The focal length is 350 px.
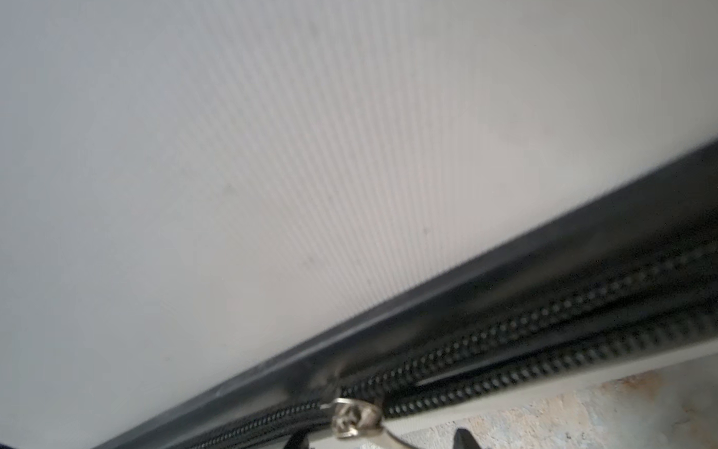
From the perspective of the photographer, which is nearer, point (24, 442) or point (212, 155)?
point (212, 155)

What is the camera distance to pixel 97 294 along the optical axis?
0.210 feet

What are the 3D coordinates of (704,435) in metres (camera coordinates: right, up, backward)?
(0.125, -0.071, -0.114)

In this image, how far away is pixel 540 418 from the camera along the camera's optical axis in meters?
0.152

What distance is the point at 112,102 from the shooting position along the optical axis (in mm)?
46

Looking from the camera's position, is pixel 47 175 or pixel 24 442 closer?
pixel 47 175

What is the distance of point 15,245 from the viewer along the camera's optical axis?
57mm

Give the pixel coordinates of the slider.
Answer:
(354,417)

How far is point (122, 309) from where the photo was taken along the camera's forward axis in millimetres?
67

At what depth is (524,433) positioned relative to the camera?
0.505 ft

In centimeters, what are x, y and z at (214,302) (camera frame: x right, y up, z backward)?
(-2.7, -1.4, -6.4)

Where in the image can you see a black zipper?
(538,342)

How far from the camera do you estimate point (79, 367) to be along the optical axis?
0.082m

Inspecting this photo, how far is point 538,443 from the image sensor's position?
149 millimetres

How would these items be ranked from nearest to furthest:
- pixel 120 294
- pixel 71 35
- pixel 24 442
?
pixel 71 35 < pixel 120 294 < pixel 24 442

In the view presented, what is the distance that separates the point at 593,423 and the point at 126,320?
0.570ft

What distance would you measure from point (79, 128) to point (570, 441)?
18.9 cm

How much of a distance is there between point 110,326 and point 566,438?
0.571ft
